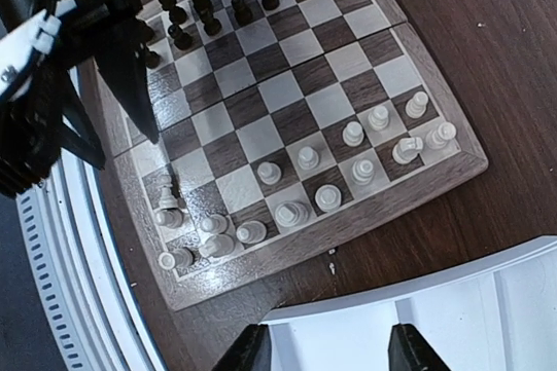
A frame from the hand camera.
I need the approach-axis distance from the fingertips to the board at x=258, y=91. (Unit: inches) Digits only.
8
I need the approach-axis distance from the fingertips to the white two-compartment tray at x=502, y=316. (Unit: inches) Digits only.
5
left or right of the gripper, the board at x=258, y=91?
left
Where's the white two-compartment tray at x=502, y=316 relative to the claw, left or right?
right
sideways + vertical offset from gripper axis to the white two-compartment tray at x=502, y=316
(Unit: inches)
right 6 and down 6
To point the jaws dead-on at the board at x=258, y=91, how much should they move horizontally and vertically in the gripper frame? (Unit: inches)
left 2 and up 1
